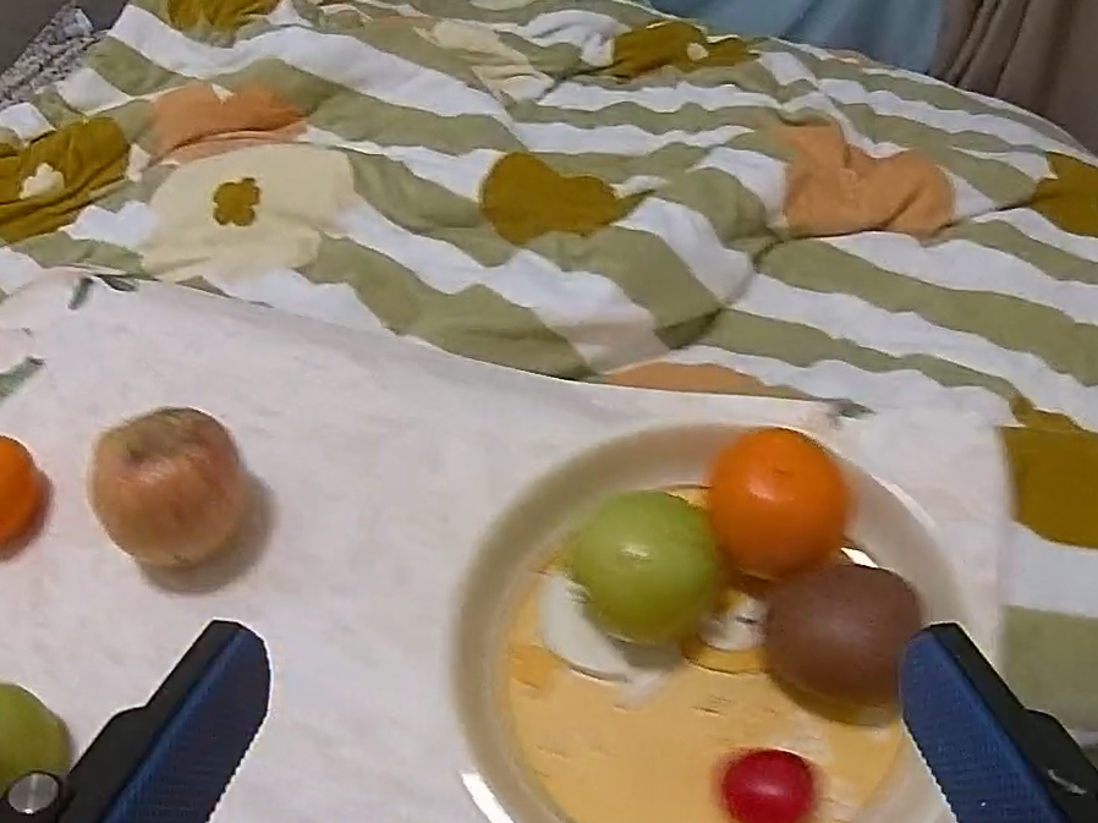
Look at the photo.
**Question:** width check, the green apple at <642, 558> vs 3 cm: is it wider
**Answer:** yep

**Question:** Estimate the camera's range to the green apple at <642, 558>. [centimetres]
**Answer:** 25.1 cm or so.

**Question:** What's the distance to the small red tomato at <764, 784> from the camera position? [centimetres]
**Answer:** Roughly 21.9 cm.

